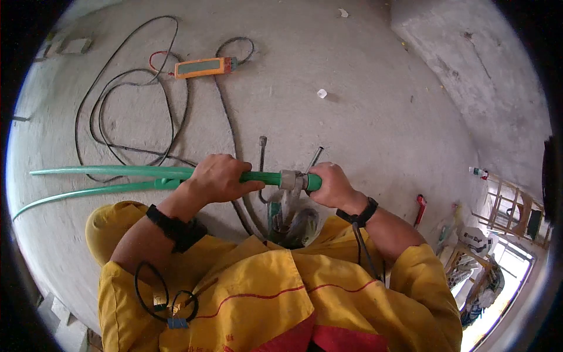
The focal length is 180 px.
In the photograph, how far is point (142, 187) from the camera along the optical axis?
47.5 cm

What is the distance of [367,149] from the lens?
0.65 m

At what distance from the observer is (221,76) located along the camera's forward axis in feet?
1.55

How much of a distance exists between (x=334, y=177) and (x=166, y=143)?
496 mm

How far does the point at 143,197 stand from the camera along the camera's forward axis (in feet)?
1.60

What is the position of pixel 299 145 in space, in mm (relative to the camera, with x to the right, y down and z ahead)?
(58, -119, 578)

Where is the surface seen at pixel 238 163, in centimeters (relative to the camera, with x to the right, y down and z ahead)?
(-7.7, -3.4, 32.2)

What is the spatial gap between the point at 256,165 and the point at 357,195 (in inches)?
12.88

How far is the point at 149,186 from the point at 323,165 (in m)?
0.54

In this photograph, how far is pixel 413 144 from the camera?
689 mm

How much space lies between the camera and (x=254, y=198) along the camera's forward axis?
58.2 centimetres

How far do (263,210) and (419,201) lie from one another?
0.82 meters

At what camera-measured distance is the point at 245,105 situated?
51.4cm

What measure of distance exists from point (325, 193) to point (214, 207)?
15.11 inches

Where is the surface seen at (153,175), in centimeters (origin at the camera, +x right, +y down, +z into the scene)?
(-40.4, -2.1, 46.9)

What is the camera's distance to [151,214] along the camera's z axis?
0.811 ft

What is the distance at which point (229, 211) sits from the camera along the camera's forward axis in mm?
581
